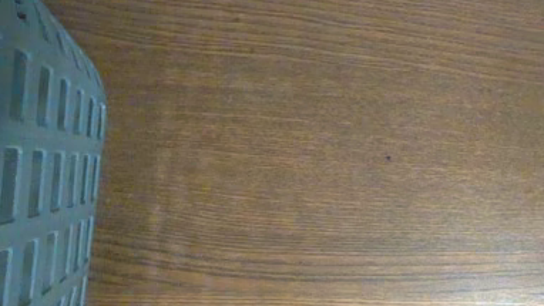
**Question:** How far back from the lens is the spot at pixel [429, 134]?
**Answer:** Its depth is about 346 millimetres.

**Question:** Depth of the spot at pixel [533, 106] from the viewer?
**Answer:** 347 millimetres from the camera.

**Question:** Distance of the spot at pixel [9, 268] from the lens?
**Answer:** 184 millimetres or so.

**Question:** Could you estimate how far the spot at pixel [204, 258] is from the camera?
**Answer:** Maybe 341 millimetres.

